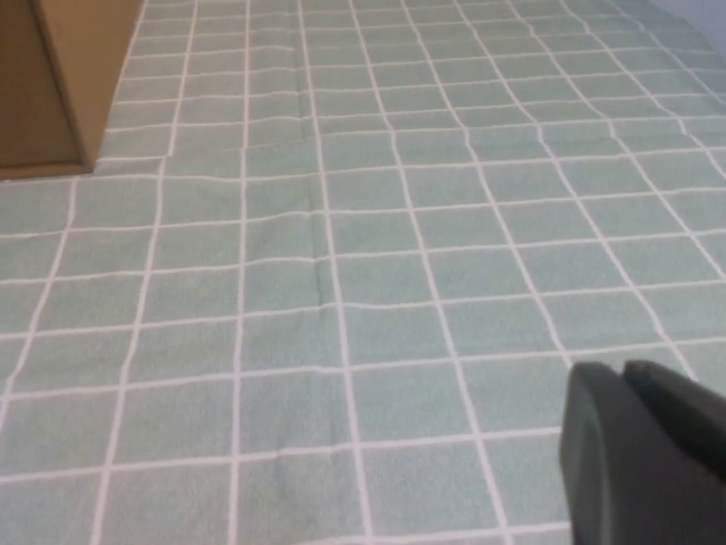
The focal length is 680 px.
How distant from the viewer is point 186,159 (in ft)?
1.434

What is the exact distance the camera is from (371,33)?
1.933 feet

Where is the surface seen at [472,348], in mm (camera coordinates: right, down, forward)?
(54, 31, 310)

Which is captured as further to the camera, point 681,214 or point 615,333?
point 681,214

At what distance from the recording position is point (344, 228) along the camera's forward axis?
38.0cm

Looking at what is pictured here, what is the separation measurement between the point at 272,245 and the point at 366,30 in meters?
0.306

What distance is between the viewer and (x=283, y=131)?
46.5 centimetres

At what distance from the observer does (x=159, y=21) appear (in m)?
0.618

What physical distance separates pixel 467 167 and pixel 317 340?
17.1cm

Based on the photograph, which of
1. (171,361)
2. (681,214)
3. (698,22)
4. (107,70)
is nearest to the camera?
(171,361)

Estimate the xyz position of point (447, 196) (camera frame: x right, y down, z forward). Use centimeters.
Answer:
(5.5, -4.9, 40.2)

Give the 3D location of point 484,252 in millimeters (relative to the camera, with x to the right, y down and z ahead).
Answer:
(69, -15, 362)

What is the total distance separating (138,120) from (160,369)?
239mm

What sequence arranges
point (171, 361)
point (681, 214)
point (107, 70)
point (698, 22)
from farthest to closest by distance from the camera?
point (698, 22), point (107, 70), point (681, 214), point (171, 361)

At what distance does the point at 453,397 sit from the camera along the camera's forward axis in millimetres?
288

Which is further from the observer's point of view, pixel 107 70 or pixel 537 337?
pixel 107 70

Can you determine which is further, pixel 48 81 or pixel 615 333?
pixel 48 81

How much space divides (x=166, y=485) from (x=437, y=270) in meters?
0.168

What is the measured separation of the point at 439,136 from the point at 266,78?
15.4 centimetres

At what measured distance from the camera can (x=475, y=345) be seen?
311 millimetres

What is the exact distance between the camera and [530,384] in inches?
11.58

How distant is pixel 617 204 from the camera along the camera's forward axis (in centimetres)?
39.4

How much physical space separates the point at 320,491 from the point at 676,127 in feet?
1.168
